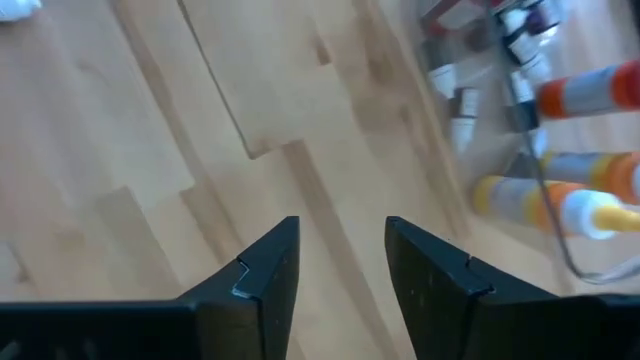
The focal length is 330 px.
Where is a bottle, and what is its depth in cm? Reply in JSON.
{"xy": [601, 91], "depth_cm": 22.4}
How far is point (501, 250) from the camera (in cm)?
28.6
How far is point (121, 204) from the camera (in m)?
0.234
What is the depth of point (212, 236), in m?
0.246
